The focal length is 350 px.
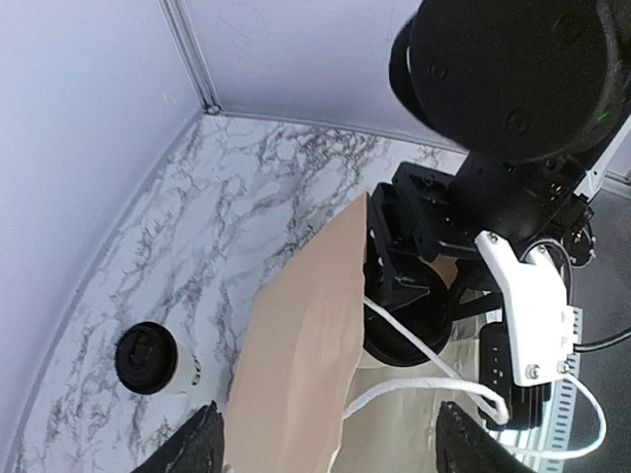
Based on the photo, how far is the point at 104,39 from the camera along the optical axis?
0.486 meters

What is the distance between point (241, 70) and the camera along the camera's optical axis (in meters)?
0.715

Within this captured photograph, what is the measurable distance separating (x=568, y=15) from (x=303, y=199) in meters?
0.542

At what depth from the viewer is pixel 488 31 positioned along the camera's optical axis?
6.8 centimetres

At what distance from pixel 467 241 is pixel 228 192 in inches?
20.80

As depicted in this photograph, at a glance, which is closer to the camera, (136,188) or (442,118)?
(442,118)

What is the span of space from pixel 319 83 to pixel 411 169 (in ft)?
1.874

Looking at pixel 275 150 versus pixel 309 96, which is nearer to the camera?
pixel 275 150

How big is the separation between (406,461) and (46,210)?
67.2cm

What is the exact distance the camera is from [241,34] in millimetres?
630

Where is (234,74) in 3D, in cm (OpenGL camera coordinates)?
(-18.9, 37.4, -73.1)

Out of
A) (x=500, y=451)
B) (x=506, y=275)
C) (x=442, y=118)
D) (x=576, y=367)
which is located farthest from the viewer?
(x=576, y=367)

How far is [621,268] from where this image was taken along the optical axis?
0.438 m

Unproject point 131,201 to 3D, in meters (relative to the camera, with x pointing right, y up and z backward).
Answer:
(-0.383, 0.075, -0.652)

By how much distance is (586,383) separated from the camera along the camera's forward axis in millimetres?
363

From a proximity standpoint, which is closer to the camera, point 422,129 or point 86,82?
point 86,82

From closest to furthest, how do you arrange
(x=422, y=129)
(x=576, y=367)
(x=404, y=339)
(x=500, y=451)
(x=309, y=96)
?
(x=500, y=451) < (x=404, y=339) < (x=576, y=367) < (x=422, y=129) < (x=309, y=96)

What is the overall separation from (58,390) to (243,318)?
38.0cm

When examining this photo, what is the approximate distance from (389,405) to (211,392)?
0.795 feet

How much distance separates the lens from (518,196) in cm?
14.1

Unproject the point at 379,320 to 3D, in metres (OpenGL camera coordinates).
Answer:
(0.042, -0.056, -0.224)

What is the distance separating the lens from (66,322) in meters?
0.522

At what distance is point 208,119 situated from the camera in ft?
2.475
